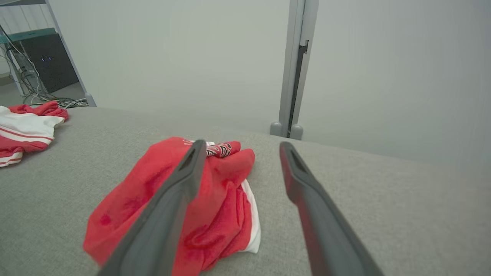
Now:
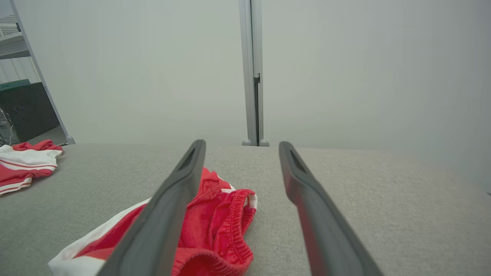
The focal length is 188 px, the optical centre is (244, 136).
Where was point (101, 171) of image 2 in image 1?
[100, 154]
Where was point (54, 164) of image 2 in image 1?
[50, 136]
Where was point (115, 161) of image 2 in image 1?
[119, 141]
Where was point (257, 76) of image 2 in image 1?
[305, 43]
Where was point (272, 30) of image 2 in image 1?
out of view
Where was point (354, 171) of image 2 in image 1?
[444, 210]
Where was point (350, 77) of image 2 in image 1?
[433, 58]
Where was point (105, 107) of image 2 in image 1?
[122, 66]
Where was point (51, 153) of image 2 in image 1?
[50, 121]
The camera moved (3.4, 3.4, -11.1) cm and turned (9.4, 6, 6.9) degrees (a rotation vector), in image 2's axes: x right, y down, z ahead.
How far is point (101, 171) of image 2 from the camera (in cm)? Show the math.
Same point in image 1: (100, 154)
Lens distortion: small
With the camera's turn undone = (100, 154) rotated by (-9.4, -6, -6.9) degrees = (65, 210)
Shift in y = 210 - 171 = 39 px
Pixels from centre = 210 - 136 = 74 px
Depth = (focal length * move down - pixels from centre * move ahead) / shift = (188 * 3.4 - 74 * (-11.1)) / 39 = (639.2 - (-821.4)) / 39 = 1460.6 / 39 = 37.5 cm
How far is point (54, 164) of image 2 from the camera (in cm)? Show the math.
Same point in image 1: (50, 136)
Lens distortion: too large to triangulate
Estimated depth ~ 39.6 cm
